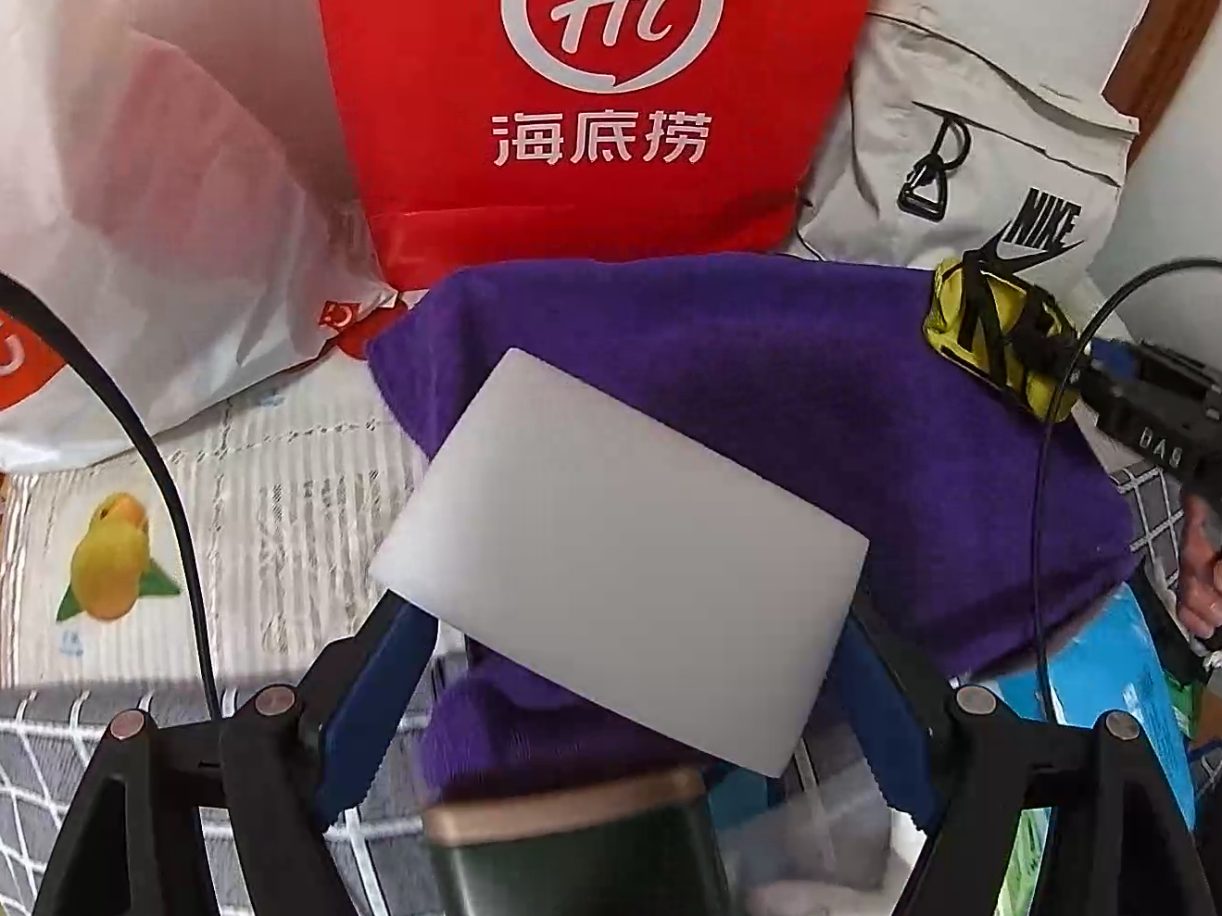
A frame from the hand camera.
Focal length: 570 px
Should the camera pan right to bring the purple towel located at (820, 439) to the centre of the shot?
Answer: yes
Pushed sideways the short way to the frame's border, which border does the purple towel located at (820, 439) hit, left or right?
Answer: right
